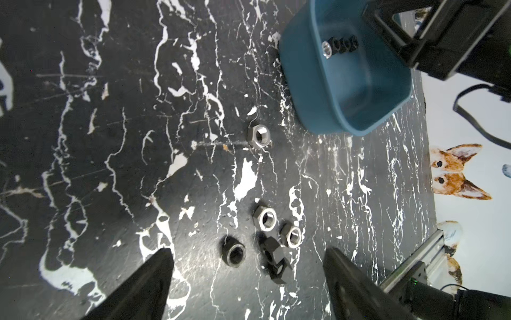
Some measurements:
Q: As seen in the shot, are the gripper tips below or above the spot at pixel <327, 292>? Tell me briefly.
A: In the shot, the gripper tips are above the spot at pixel <327, 292>.
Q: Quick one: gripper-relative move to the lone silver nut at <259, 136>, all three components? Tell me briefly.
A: Estimate: 1.1 centimetres right, 1.4 centimetres up and 13.3 centimetres forward.
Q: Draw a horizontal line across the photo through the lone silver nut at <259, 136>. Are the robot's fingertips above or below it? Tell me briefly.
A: The robot's fingertips appear below the lone silver nut at <259, 136> in the photo.
